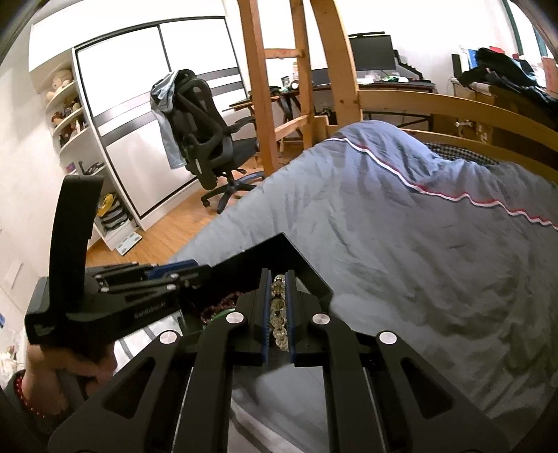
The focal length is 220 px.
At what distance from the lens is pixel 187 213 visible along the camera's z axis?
69.62 inches

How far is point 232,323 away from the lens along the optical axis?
0.075 m

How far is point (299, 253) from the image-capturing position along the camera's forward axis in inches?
10.98

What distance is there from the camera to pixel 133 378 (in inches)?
1.72

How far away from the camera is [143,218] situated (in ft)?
5.632

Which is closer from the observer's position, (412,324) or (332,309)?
(412,324)

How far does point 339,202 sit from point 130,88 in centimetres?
205.8

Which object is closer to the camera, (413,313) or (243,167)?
(413,313)

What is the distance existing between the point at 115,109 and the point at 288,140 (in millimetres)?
1805

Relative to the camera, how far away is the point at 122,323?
91 mm

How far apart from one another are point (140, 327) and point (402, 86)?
1.652 meters

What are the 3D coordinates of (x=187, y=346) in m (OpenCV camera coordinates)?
(-0.035, 0.045, 0.067)

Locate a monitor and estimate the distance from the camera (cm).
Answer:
[371, 52], 116.6 cm

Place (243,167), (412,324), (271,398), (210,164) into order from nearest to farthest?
(271,398), (412,324), (210,164), (243,167)

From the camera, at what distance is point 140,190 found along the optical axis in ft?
5.475

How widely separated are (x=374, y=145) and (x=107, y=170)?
79.51 inches

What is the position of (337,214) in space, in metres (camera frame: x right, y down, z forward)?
(0.100, -0.019, 0.364)

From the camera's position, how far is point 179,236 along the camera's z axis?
1527 millimetres
